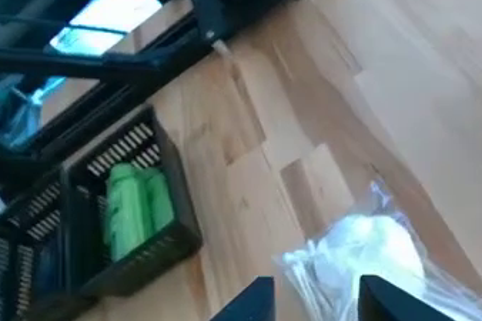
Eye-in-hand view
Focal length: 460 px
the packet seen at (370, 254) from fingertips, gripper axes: 4 cm to the right; 6 cm down; 15 cm forward
